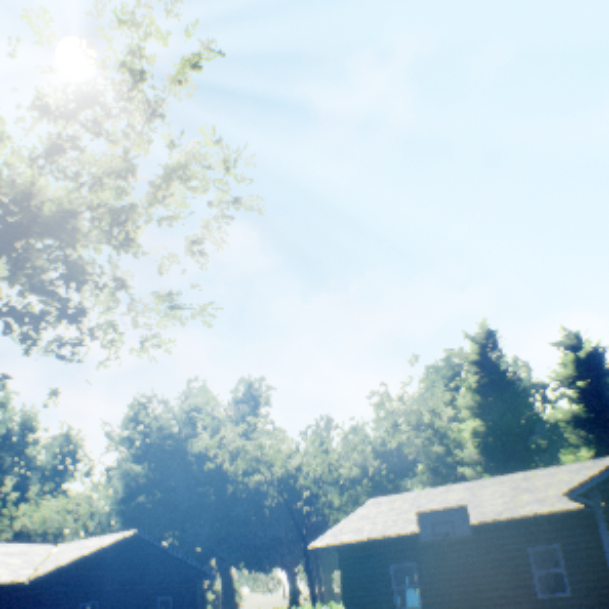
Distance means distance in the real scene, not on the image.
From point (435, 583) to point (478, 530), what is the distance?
2.43m

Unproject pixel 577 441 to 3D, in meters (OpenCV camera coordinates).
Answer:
(24.87, 12.78, 59.03)

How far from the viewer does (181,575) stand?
34.4 metres

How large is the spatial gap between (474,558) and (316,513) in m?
46.3

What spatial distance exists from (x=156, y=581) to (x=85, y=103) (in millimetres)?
24062

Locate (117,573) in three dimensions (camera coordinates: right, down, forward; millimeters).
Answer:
(-8926, 12994, 30785)

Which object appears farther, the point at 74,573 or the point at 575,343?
the point at 575,343

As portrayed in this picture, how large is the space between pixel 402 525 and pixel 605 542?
8.59 meters

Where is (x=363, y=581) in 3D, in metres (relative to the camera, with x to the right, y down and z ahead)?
(2.21, 10.37, 23.79)

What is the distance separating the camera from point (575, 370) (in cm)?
5872

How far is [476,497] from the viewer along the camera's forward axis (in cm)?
2476

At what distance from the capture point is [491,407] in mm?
57112

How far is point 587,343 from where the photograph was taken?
189 feet

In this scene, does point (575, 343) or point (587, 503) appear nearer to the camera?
point (587, 503)

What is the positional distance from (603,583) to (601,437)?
3935cm

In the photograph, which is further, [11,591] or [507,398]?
[507,398]

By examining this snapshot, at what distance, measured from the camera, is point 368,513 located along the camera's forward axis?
2701 cm

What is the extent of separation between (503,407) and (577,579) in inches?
1502

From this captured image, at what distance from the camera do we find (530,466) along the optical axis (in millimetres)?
53690

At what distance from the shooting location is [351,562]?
24271mm

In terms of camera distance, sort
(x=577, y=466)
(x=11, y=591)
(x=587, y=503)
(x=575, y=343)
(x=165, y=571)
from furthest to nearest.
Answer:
(x=575, y=343)
(x=165, y=571)
(x=11, y=591)
(x=577, y=466)
(x=587, y=503)

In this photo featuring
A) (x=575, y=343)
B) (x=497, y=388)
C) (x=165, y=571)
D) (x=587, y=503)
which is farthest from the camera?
(x=575, y=343)

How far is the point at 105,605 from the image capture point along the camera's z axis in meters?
29.6
